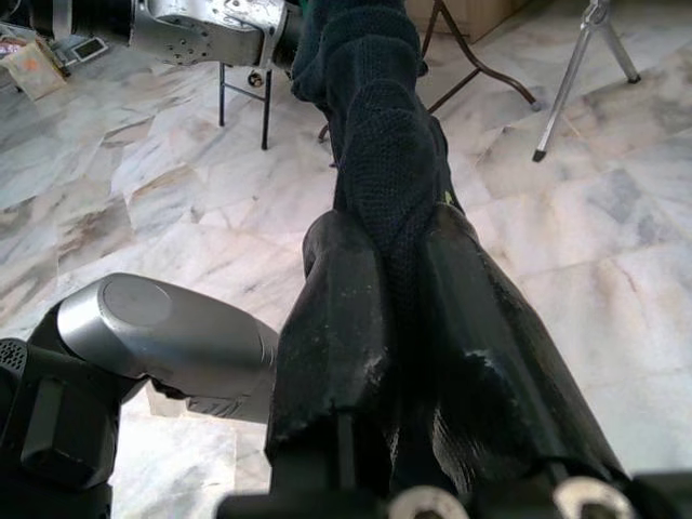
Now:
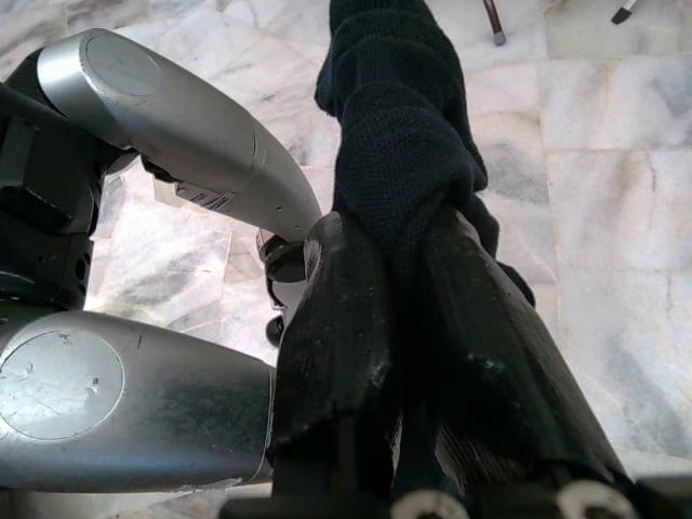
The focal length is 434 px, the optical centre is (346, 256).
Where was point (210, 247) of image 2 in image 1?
[215, 454]
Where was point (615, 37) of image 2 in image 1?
[542, 171]
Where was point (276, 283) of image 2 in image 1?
hidden
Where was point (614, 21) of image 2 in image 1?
[535, 160]
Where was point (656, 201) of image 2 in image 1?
[642, 301]
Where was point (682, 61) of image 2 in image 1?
[605, 178]
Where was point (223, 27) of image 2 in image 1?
[200, 235]
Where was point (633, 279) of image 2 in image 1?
[657, 384]
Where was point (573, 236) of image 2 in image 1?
[579, 353]
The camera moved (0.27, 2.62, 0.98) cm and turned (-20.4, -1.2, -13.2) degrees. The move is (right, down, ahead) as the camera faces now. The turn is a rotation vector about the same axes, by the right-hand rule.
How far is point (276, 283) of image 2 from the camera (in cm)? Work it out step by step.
In image 1: hidden, so can't triangulate
Depth by eye: about 55.2 cm
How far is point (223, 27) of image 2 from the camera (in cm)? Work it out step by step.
In image 1: (200, 235)
Lens distortion: small
Corrected for the turn = (200, 235) rotated by (20.4, 1.2, 13.2) degrees = (224, 36)
Shift in y = 36 - 27 = 9 px, too small to triangulate
Depth by eye: about 126.8 cm
